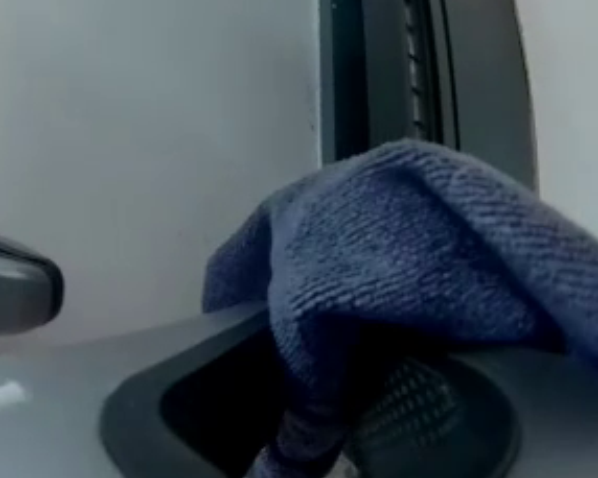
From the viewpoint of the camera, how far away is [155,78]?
18.3 cm

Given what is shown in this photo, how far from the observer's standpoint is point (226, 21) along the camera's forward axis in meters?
0.183

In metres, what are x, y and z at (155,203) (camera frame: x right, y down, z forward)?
(-0.093, -0.020, 0.198)

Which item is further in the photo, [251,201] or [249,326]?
[251,201]

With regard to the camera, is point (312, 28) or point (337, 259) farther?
point (312, 28)

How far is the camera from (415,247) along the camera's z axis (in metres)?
0.069

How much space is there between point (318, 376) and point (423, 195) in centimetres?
5.7

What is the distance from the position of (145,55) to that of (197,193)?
10.2 cm

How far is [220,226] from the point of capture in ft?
0.684

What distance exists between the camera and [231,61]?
189mm

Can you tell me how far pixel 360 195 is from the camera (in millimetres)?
76

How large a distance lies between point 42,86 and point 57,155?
0.050 meters

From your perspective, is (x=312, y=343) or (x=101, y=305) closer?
(x=312, y=343)

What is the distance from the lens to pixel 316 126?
0.204 meters

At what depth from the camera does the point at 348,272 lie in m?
0.075

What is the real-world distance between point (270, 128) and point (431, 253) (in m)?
0.162

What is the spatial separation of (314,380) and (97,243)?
17.5cm

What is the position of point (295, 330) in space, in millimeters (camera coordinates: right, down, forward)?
(-1, 23, 81)

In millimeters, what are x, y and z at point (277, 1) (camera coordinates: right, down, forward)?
(-18, -169, 185)

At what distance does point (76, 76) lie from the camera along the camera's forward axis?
0.562 ft

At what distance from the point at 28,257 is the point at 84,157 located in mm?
110
